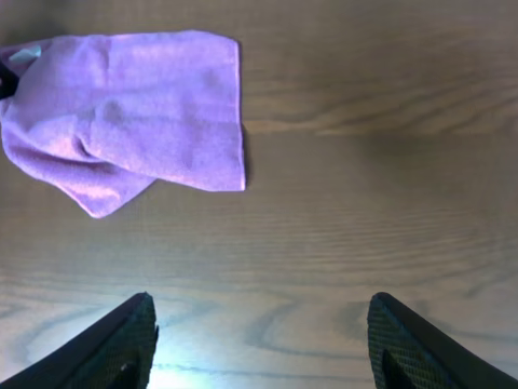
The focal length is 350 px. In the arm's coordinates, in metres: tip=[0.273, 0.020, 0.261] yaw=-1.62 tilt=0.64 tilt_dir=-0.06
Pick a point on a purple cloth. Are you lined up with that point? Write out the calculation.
Purple cloth: pixel (121, 112)
Going straight down, the gripper lands at: (256, 283)
Gap right in the image: about -0.136 m
Gap up in the image: about 0.166 m
Image right, in the arm's axes = (cos(yaw), sin(yaw)) = (cos(-1.62), sin(-1.62)) = (-0.049, -0.999)
Image up, in the arm's axes = (-sin(yaw), cos(yaw)) = (0.999, -0.049)
Move = gap right * image right + gap up * image up = -0.136 * (-0.049, -0.999) + 0.166 * (0.999, -0.049) = (0.172, 0.128) m
Goal = tip + move = (0.273, 0.020) + (0.172, 0.128) = (0.445, 0.148) m
Length of the move = sqrt(0.172^2 + 0.128^2) = 0.214 m
Lined up (within 0.02 m)? 0.214 >= 0.02, so no
